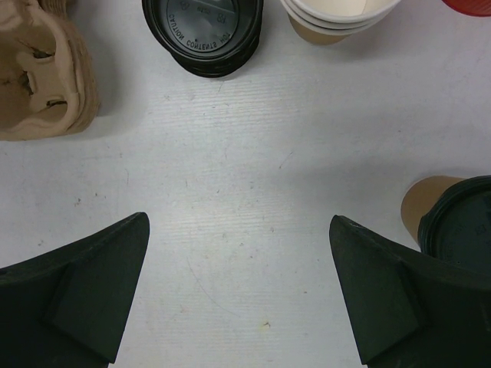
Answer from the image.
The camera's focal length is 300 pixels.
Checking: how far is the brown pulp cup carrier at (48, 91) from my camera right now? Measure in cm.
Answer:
Approx. 29.3 centimetres
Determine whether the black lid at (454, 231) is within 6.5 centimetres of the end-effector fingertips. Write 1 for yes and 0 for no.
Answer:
0
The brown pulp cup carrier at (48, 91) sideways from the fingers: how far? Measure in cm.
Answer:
Left by 18.8 centimetres
